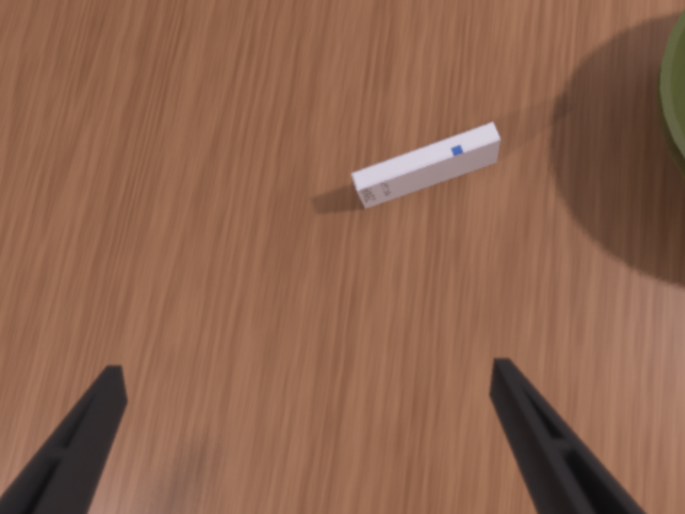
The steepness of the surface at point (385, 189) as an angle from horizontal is 90°.
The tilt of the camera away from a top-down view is 16°.
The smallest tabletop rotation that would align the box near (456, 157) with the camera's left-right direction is 17°.
